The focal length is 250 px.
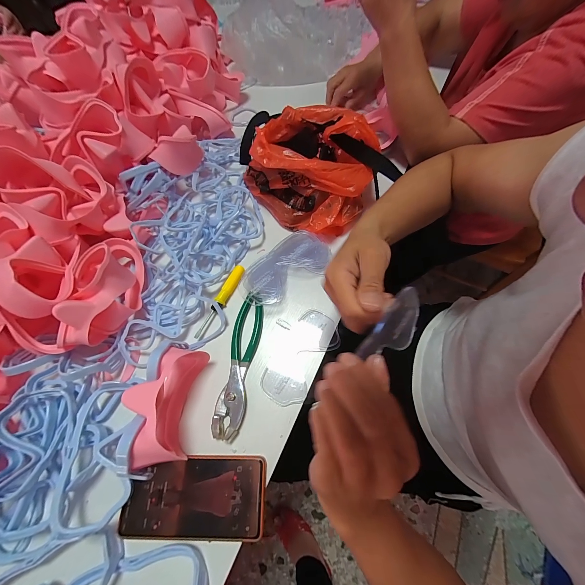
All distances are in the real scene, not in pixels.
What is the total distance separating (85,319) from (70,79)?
0.479m

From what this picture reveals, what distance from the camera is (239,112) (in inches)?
24.01

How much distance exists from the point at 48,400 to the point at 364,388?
1.361ft

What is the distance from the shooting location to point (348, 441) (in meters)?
0.136

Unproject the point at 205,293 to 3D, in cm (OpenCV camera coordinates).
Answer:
(-14.2, 0.1, 40.3)

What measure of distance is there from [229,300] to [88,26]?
1.801 feet

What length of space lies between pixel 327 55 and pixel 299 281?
67.2cm

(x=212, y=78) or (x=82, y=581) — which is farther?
(x=212, y=78)

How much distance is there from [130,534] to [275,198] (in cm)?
48.9

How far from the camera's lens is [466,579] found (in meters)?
0.761

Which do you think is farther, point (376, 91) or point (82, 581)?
point (376, 91)

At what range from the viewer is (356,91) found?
0.554 metres

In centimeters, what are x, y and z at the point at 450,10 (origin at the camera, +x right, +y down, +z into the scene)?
(34.8, -62.1, 54.1)

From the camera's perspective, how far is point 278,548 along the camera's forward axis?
86.3 cm

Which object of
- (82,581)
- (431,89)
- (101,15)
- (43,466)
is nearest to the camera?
(82,581)

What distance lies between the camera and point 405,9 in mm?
375

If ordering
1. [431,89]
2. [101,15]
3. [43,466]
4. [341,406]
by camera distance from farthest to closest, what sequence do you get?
[101,15]
[431,89]
[43,466]
[341,406]

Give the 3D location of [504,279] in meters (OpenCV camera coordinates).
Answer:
(0.733, -0.045, 0.850)

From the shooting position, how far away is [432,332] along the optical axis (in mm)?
415

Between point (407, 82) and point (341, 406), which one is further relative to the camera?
point (407, 82)

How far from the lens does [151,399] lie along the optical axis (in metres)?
0.273

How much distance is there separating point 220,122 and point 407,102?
1.229 feet

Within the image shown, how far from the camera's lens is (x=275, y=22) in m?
0.568
